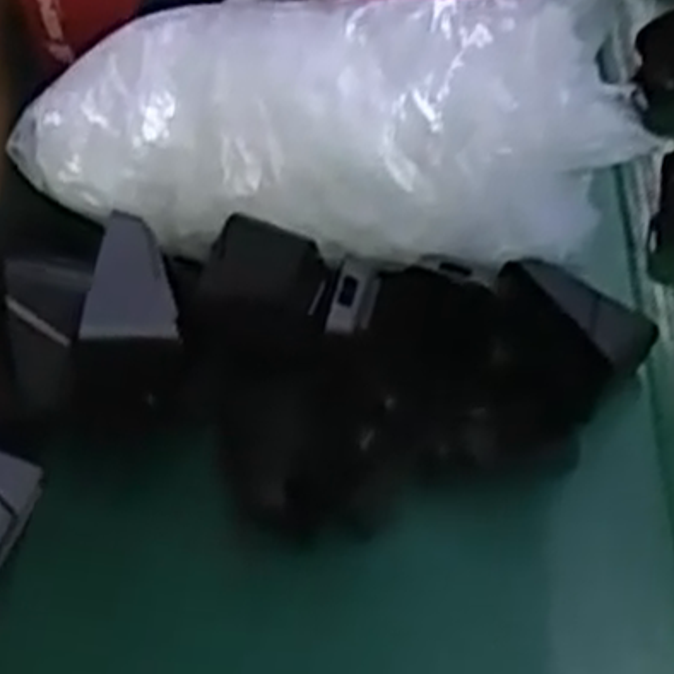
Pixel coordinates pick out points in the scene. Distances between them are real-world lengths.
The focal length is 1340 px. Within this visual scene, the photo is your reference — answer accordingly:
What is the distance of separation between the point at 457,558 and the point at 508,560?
21mm

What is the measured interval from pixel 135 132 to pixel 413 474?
0.602 feet

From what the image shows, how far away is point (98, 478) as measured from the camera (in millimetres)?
562

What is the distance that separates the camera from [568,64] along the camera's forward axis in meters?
0.57

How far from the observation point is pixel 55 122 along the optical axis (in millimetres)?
551

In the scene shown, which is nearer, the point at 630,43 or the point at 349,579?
the point at 349,579

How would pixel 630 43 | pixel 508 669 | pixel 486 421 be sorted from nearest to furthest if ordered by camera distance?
pixel 508 669, pixel 486 421, pixel 630 43

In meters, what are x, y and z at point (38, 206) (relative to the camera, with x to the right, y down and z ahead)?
(-0.125, -0.055, 0.561)

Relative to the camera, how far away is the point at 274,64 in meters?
0.56

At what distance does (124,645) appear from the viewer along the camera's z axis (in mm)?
547

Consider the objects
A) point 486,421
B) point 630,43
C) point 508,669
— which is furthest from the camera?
point 630,43

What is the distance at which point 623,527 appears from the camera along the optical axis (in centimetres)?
57.1

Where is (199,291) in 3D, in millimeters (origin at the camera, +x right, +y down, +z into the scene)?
(-55, -18, 541)

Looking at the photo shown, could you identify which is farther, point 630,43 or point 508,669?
point 630,43

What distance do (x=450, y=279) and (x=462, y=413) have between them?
0.203 ft

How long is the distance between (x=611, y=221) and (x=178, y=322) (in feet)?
0.66

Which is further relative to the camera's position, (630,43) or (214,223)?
(630,43)

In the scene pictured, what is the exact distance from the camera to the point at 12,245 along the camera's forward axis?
54.4 cm

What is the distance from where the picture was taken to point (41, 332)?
0.55 meters

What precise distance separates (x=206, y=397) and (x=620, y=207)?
20.3 cm

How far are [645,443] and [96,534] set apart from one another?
237 millimetres

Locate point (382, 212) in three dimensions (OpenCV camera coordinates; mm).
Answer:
(18, -50, 567)

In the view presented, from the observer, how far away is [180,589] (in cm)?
55.5
